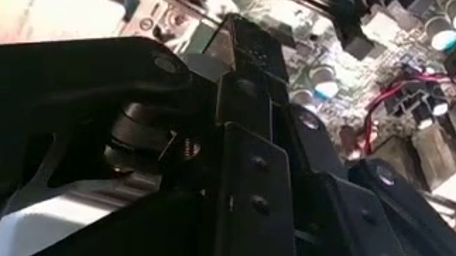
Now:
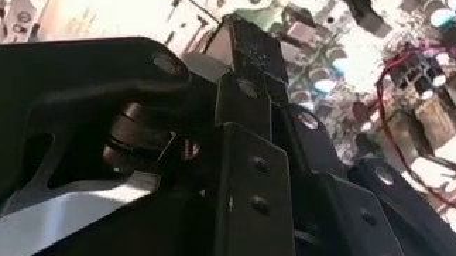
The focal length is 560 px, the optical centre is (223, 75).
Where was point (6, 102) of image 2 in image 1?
on the gripper
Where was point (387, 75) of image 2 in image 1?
[380, 100]
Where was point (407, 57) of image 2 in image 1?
[403, 84]
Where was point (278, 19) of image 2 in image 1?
hidden
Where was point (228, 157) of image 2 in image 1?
on the gripper
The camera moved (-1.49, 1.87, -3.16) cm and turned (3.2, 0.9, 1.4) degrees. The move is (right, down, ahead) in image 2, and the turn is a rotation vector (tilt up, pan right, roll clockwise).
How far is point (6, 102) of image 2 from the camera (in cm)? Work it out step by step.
Same point in image 1: it moves with the camera, so can't triangulate
Depth by eye ~ 8.0 cm
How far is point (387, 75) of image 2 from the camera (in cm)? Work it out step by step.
Same point in image 1: (380, 100)
Lens distortion: small
With the camera's turn undone = (380, 100) rotated by (-3.2, -0.9, -1.4) degrees = (372, 128)
Shift in y = 128 - 75 = 53 px
Pixels from centre = 128 - 75 = 53 px
Depth = (focal length * move down - pixels from centre * move ahead) / shift = (560 * 1.87 - 53 * (-3.16)) / 53 = (1047.2 - (-167.48)) / 53 = 1214.68 / 53 = 22.9 cm
